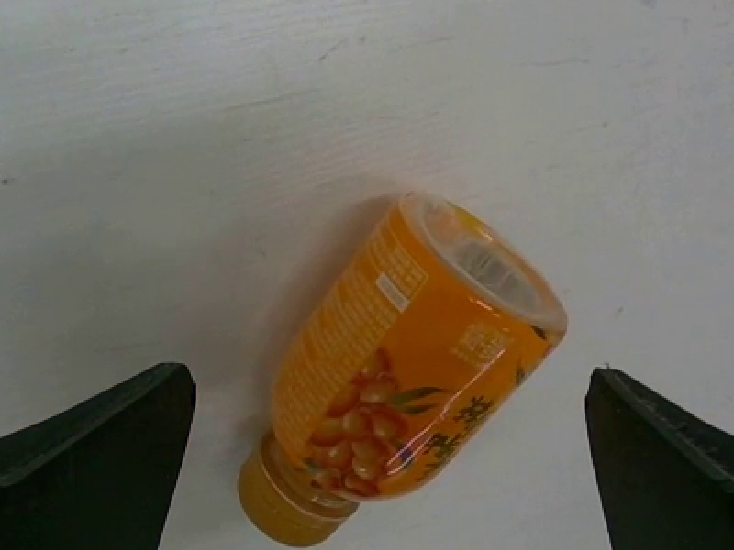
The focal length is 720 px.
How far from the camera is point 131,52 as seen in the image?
0.672 ft

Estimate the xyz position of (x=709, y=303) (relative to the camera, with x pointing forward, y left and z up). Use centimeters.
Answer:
(30.1, -14.8, -1.2)

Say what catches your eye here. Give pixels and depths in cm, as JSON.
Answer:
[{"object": "orange bottle", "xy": [399, 369], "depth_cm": 19.2}]

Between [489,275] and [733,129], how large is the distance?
141 millimetres

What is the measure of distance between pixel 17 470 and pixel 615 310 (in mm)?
244

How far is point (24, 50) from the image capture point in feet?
0.649

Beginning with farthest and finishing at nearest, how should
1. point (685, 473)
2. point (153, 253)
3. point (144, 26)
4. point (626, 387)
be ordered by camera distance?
point (153, 253)
point (144, 26)
point (626, 387)
point (685, 473)

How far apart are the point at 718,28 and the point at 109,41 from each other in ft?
0.676

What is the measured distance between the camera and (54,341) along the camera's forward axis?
0.747 feet

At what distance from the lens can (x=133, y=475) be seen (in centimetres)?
12.3

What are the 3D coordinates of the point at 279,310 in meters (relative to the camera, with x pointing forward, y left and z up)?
(0.245, 0.029, -0.012)

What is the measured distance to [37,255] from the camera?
0.713ft

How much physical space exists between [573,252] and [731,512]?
0.202 meters

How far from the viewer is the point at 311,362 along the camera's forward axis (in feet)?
0.684

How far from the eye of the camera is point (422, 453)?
204 millimetres

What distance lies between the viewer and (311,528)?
0.233 metres

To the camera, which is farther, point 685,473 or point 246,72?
point 246,72

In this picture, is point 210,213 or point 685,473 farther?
point 210,213
